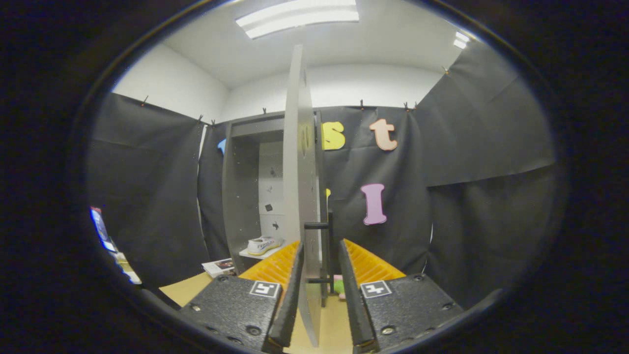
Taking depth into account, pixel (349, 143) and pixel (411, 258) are 98.9 centimetres apart.
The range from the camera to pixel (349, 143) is 105.4 centimetres.
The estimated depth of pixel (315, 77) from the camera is 153.0 centimetres.
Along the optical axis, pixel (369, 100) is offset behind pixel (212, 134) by 33.8 centimetres.
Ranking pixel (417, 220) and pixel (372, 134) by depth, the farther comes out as pixel (372, 134).
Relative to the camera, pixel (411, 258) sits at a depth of 82.3 centimetres.
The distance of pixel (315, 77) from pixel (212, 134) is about 139.5 centimetres.
